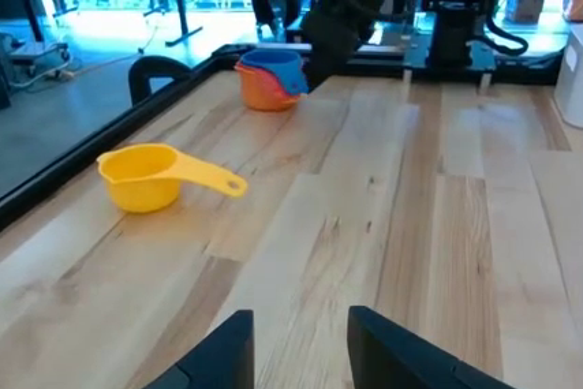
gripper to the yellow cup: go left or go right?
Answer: left
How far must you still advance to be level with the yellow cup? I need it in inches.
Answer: ~13.0 inches
